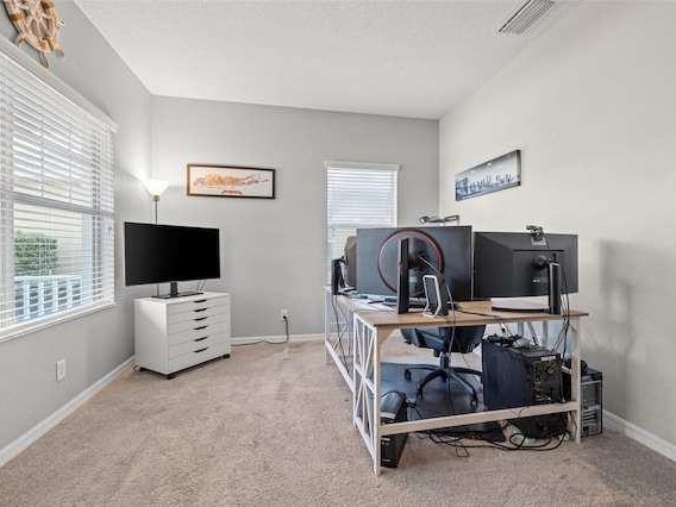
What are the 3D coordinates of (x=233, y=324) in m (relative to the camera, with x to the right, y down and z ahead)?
(-1.19, 0.81, 3.87)

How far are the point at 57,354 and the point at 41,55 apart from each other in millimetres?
1809

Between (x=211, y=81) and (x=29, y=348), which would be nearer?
(x=29, y=348)

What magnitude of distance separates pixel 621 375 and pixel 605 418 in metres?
0.32

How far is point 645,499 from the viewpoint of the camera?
4.63 feet

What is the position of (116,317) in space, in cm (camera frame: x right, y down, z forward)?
(-189, 54, 292)

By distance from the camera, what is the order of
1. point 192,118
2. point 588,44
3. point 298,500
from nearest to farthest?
point 298,500
point 588,44
point 192,118

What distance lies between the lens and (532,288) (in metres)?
1.85

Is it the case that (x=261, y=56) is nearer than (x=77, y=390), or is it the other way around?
(x=77, y=390)

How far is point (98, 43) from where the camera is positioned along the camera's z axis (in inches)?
103

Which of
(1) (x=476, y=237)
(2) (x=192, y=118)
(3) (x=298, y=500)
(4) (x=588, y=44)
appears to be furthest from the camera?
(2) (x=192, y=118)

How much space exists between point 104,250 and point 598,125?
3738 mm

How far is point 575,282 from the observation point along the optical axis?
1.98 metres

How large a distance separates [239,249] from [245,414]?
2.03 m

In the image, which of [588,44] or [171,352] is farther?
[171,352]

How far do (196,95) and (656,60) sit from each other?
3.83m

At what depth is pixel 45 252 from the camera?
2.15m

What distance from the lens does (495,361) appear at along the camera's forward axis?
201 cm

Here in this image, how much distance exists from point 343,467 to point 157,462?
38.0 inches

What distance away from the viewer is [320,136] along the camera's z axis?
399cm

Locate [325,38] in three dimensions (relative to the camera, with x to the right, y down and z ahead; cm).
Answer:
(-9, -169, 263)

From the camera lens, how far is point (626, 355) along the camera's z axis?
1925mm

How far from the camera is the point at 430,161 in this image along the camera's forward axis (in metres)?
4.25
